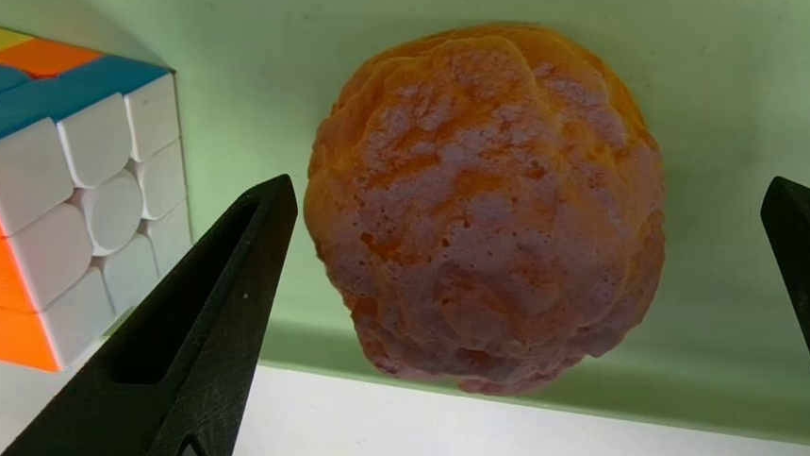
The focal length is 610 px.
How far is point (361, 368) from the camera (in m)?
0.18
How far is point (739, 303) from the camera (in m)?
0.15
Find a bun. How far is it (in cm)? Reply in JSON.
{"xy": [487, 205], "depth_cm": 8.9}
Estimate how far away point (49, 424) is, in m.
0.07
